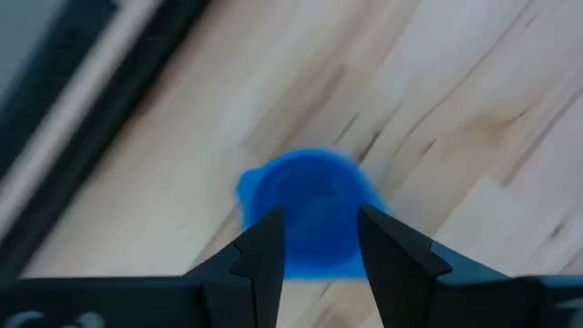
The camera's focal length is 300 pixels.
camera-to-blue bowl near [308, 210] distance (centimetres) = 17.5
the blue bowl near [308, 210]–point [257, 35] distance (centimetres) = 12.6
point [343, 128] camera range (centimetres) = 21.0
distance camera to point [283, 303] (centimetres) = 22.1
